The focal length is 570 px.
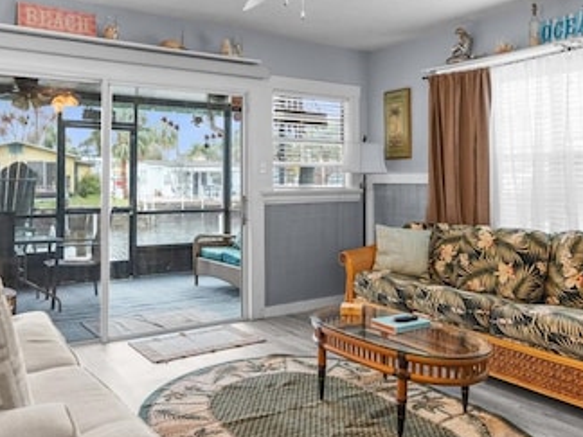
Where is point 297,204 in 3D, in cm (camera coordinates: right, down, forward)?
(5, -13, 517)

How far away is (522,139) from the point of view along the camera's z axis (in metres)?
4.16

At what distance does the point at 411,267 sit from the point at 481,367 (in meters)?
1.84

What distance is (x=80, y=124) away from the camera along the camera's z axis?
163 inches

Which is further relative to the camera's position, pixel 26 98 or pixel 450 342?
pixel 26 98

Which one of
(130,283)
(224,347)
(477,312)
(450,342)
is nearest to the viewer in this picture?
(450,342)

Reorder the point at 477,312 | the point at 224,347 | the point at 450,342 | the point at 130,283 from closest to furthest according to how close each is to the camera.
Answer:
the point at 450,342, the point at 477,312, the point at 224,347, the point at 130,283

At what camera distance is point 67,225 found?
4206 millimetres

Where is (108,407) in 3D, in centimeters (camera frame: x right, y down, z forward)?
(-52, 54, 165)

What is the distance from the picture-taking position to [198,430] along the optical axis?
267 centimetres

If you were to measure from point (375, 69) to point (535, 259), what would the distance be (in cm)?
259

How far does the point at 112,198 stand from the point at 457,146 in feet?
8.89

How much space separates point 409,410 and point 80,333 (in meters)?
2.51

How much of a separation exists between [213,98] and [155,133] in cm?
57

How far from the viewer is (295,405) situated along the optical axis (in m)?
2.97

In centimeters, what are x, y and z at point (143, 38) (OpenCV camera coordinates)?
(-113, -137, 428)

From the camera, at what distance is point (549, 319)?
3.02 m

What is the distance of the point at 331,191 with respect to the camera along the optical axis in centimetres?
539

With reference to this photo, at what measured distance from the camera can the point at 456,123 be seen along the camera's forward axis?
4514 mm

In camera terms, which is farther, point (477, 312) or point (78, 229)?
point (78, 229)

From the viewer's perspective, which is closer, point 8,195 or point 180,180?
point 8,195

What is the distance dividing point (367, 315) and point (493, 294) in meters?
1.17

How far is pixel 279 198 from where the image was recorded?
5039 millimetres
